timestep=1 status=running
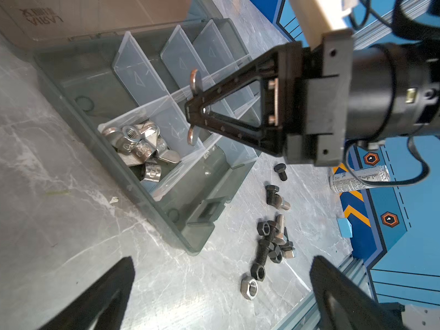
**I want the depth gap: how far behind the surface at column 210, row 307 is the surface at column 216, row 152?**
roughly 6.1 cm

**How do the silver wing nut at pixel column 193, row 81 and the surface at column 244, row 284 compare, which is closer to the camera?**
the silver wing nut at pixel column 193, row 81

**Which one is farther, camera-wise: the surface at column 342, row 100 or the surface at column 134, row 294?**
the surface at column 134, row 294

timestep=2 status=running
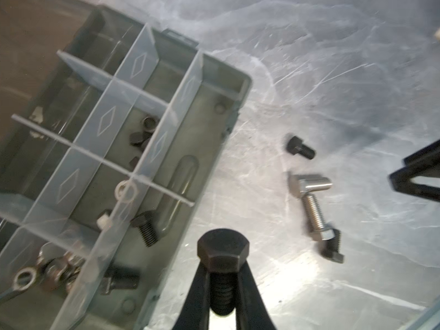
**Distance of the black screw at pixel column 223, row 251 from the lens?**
roughly 7.4 cm

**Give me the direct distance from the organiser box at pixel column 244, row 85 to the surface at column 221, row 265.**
roughly 19.5 cm

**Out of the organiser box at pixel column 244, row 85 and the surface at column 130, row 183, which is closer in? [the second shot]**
the surface at column 130, row 183

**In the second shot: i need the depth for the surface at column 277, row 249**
roughly 22.5 cm

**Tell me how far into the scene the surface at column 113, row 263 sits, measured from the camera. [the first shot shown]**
roughly 17.2 cm

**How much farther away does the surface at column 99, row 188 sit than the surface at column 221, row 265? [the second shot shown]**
roughly 14.8 cm

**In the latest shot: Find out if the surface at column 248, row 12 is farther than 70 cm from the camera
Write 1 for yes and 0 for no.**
0

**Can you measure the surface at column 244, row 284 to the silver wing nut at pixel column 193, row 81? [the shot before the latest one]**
roughly 25.6 cm

